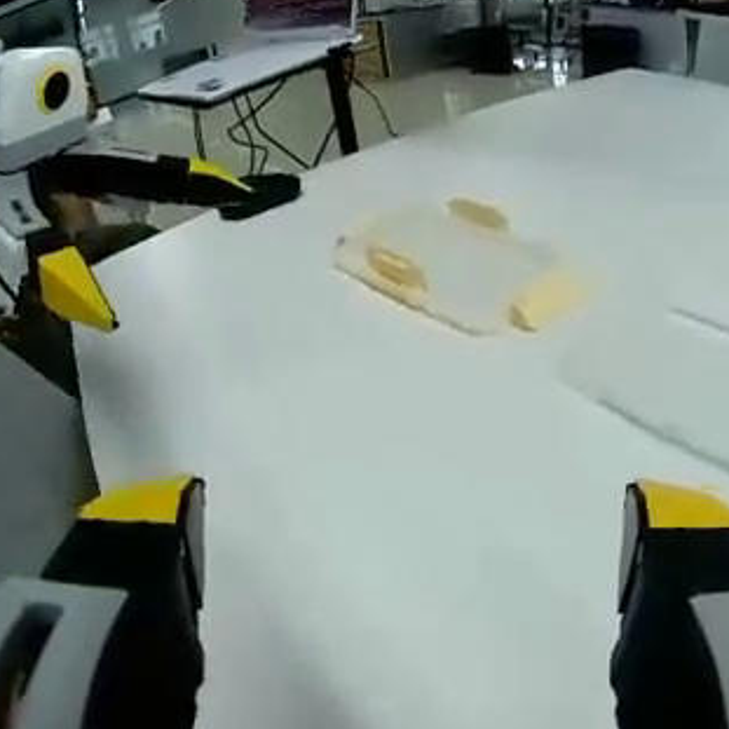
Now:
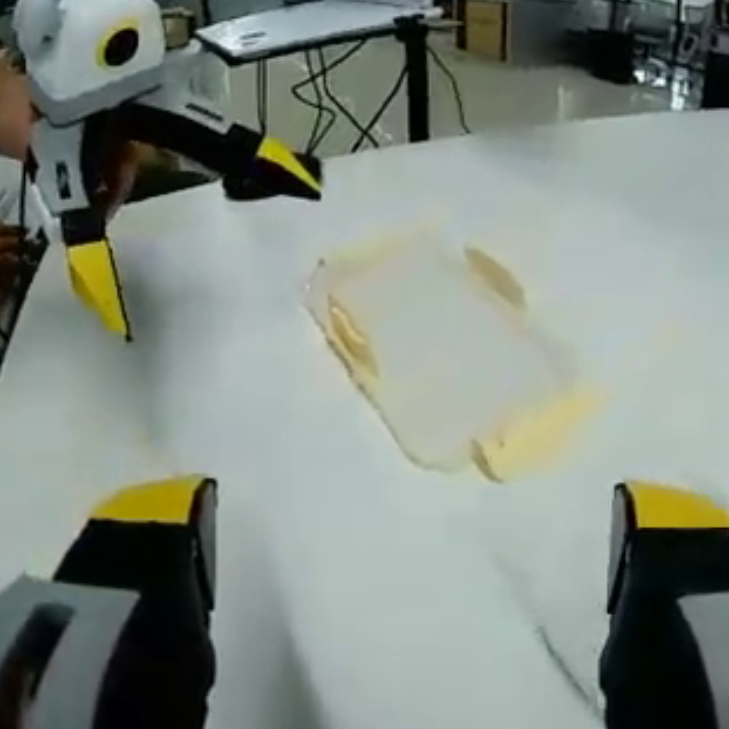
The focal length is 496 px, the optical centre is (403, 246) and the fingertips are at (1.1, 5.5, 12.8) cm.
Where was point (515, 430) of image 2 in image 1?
[532, 299]
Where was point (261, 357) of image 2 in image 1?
[315, 311]
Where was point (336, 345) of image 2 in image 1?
[378, 284]
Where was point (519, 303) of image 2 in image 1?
[502, 228]
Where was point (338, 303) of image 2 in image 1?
[380, 250]
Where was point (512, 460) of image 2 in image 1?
[538, 315]
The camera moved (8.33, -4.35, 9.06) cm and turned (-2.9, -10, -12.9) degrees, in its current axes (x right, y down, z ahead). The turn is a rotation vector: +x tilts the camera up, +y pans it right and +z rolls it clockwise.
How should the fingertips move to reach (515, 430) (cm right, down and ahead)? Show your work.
Match in image 1: (532, 299)
Lens distortion: too large to triangulate
Estimated depth ≈ 22.4 cm
Right of the camera ≈ 5.4 cm
Down from the camera ≈ 8.9 cm
From the fingertips = (right, down, depth) - fingertips = (5.4, 8.9, 22.4) - (1.1, 5.5, 12.8) = (4.3, 3.4, 9.6) cm
If I closed now, would that point be between the fingertips? no
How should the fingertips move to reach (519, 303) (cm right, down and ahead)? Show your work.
Match in image 1: (502, 228)
Lens distortion: small
Corrected for the turn = (502, 228) rotated by (2.9, 10, 12.9) degrees = (600, 235)
Disparity in x = 600 - 519 = 81 px
Pixels from centre = 600 - 403 = 197 px
Depth = (focal length * move right - pixels from centre * move ahead) / disparity = (496 * 8.33 - 197 * 9.06) / 81 = (4131.68 - 1784.82) / 81 = 2346.86 / 81 = 29.0 cm
Right of the camera = (x - centre x) * depth / focal length = (519 - 403) * 29.0 / 496 = 6.8 cm
Down from the camera = (y - centre y) * depth / focal length = (303 - 246) * 29.0 / 496 = 3.3 cm
From the fingertips = (right, down, depth) - fingertips = (6.8, 3.3, 29.0) - (1.1, 5.5, 12.8) = (5.7, -2.2, 16.2) cm
If I closed now, would that point be between the fingertips? no
